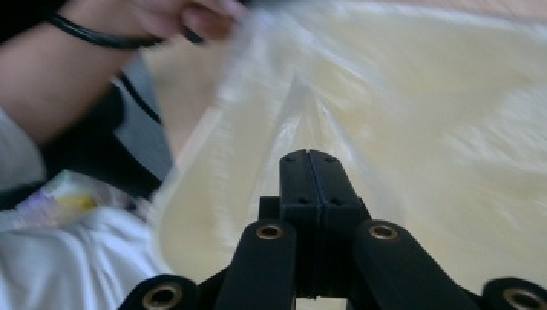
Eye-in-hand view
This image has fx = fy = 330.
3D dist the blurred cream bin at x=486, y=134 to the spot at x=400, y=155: 2.5 inches
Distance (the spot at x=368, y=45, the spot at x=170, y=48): 11.2 inches
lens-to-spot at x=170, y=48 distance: 18.4 inches
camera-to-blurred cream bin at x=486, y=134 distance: 9.8 inches
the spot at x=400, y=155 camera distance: 10.6 inches
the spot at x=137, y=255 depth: 14.0 inches
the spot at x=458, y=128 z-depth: 10.3 inches
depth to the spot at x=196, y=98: 15.9 inches
